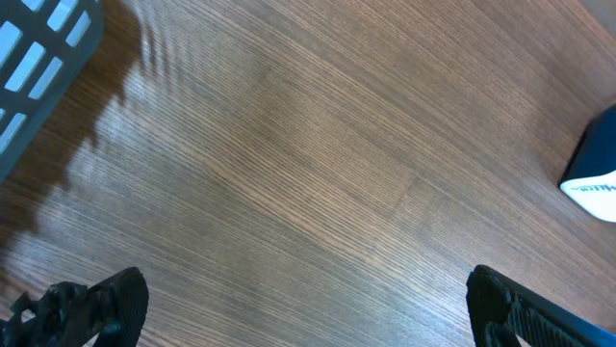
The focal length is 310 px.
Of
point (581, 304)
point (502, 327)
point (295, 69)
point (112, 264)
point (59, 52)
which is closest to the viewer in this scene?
point (502, 327)

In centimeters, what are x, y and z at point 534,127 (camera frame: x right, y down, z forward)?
(24.4, -5.0, 33.4)

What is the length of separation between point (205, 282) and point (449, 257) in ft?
0.746

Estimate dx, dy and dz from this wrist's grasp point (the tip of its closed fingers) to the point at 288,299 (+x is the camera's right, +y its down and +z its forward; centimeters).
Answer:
(-1.6, 7.1, 16.7)

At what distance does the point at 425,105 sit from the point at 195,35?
214 mm

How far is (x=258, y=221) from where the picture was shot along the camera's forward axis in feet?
0.842

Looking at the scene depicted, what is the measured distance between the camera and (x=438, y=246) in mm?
301

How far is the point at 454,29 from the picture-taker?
30.9cm

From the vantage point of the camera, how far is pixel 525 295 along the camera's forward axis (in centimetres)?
7.5

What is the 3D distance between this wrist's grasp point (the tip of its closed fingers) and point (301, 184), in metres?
0.173

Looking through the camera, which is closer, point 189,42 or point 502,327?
point 502,327

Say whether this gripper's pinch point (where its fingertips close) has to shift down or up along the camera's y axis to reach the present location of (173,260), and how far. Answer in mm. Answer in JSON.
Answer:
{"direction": "down", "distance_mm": 33}

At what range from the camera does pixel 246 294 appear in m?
0.254

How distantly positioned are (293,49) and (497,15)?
0.226 metres

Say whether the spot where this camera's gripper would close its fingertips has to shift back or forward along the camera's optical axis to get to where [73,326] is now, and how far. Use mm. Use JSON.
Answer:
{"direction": "back", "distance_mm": 30}

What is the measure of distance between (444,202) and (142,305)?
279mm

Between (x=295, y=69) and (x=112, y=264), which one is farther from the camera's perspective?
(x=295, y=69)

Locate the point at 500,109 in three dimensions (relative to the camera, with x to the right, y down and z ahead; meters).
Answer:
(0.199, -0.068, 0.322)

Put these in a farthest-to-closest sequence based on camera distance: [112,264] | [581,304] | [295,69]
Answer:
1. [581,304]
2. [295,69]
3. [112,264]

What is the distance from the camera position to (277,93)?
263mm

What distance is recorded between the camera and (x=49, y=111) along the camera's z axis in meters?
0.215

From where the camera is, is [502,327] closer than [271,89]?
Yes

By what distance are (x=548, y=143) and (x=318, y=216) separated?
272 mm

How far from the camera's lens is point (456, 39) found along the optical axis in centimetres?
31.0

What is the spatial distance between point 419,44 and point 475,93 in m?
0.078

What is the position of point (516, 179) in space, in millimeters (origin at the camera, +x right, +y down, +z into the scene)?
(219, 6, 327)

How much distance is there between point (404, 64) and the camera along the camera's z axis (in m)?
0.294
